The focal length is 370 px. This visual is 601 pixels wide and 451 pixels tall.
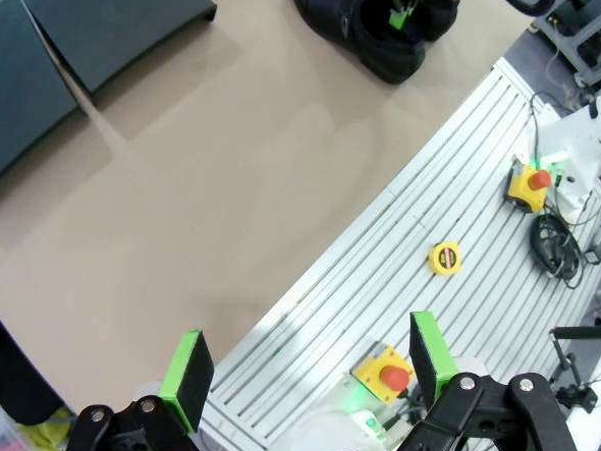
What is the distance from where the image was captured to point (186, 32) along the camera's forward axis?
502 millimetres

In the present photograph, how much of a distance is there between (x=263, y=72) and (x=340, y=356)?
1.556 feet

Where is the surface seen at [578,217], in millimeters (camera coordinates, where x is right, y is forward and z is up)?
(680, 729, 20)

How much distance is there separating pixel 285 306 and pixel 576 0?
306.6 centimetres

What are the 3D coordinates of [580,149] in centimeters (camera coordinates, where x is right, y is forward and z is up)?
(60.5, 62.9, 16.5)

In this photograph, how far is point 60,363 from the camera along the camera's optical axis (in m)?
0.393

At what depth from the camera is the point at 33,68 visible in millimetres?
364

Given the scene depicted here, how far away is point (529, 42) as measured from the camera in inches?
75.04

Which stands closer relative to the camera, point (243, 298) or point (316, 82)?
point (243, 298)

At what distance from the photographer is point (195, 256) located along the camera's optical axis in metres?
0.453

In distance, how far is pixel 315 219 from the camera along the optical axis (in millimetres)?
489

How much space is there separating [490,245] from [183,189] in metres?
0.593

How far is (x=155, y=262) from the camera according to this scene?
1.451 ft

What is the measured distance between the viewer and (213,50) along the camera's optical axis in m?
0.504

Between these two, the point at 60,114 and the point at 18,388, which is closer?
the point at 60,114

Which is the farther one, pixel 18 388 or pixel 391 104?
pixel 18 388

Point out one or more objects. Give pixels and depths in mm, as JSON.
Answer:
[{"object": "tabletop", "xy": [231, 199], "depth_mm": 474}, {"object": "slatted metal deck", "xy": [466, 178], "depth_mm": 706}, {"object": "yellow tape measure", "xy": [445, 257], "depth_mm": 646}]

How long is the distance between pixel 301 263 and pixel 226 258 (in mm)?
95
